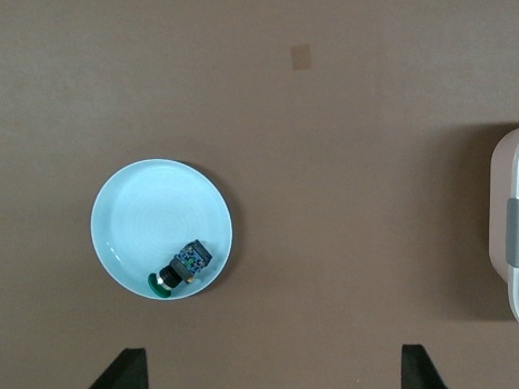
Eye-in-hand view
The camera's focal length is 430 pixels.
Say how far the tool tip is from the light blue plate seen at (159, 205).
The gap between the jaw tips and the light blue plate is about 44.2 cm.

